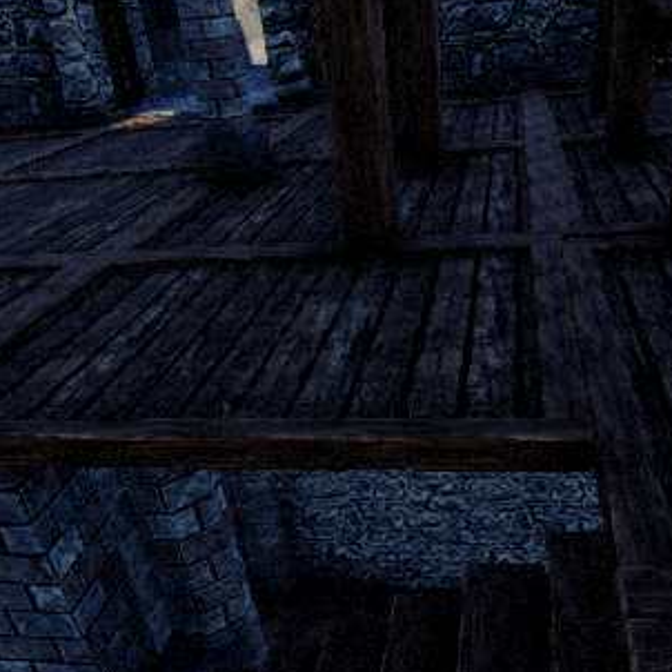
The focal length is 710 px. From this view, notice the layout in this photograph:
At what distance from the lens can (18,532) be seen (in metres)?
3.24

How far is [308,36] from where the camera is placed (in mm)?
11081

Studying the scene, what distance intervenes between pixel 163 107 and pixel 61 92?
1.54 m

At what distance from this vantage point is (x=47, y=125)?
12439 millimetres

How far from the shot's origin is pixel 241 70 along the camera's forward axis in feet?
21.9

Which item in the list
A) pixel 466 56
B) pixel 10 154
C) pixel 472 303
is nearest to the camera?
pixel 472 303

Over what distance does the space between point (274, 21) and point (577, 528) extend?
10.4 metres

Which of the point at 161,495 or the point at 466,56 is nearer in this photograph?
the point at 161,495

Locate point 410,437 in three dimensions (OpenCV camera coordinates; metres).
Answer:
(0.27, 0.37, 2.51)

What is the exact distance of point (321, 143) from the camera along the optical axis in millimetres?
8288

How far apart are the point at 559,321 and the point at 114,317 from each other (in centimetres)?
238

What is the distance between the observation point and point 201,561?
3948 mm

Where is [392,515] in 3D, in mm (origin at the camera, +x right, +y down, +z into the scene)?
(1210, 3800, 14434)

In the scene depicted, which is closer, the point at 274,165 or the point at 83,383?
the point at 83,383

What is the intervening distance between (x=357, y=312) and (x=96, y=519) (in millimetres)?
1727

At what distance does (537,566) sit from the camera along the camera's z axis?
9.39 feet

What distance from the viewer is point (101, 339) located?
378cm

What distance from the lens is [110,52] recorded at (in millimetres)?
12412

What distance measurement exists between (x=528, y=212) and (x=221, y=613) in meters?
3.31

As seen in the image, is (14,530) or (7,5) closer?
(14,530)

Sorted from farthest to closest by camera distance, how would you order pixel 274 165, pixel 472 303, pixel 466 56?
pixel 466 56, pixel 274 165, pixel 472 303

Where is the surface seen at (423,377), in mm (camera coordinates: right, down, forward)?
(376, 189, 2967)

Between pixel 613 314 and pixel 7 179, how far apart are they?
696 cm
